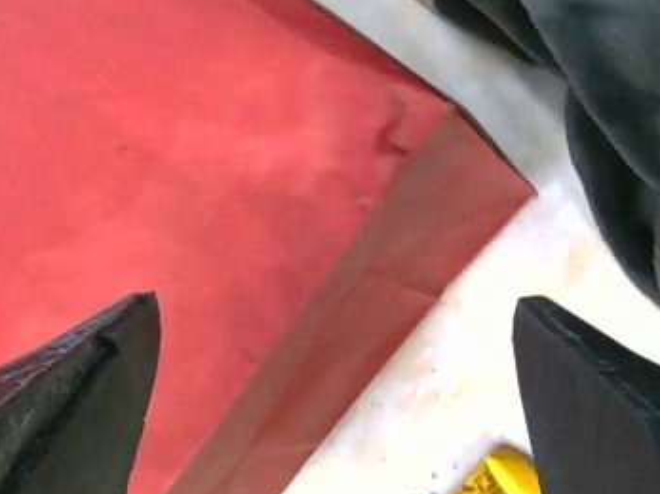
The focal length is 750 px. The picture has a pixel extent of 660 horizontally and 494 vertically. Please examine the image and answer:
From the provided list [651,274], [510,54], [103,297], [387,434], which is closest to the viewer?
[103,297]

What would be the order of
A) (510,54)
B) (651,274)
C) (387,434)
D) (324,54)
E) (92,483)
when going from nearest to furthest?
(92,483)
(324,54)
(651,274)
(510,54)
(387,434)

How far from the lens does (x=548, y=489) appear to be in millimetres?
128

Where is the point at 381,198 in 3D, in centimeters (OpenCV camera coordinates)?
(1.3, -1.2, 18.6)

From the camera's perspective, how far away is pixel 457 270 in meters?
0.285

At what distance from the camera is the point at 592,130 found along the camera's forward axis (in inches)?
9.55

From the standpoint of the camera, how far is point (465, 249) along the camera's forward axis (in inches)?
10.65

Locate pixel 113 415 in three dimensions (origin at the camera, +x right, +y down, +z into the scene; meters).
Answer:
(-0.035, 0.027, 0.123)

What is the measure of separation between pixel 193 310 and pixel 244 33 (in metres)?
0.077

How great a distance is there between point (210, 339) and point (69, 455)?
0.098 meters

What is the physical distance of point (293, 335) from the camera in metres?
0.202

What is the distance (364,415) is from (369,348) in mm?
54

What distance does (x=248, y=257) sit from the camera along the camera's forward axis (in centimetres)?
19.8

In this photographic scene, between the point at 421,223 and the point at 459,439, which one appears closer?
the point at 421,223

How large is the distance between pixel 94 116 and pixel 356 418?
166mm

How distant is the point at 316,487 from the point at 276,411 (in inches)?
3.91

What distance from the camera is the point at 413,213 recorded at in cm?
20.9

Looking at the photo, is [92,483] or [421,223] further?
[421,223]

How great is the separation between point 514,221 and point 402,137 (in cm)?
11.4

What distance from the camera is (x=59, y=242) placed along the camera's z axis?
0.221m

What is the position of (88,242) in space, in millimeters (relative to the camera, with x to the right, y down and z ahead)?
(-69, -2, 217)

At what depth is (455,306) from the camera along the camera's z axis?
293 mm
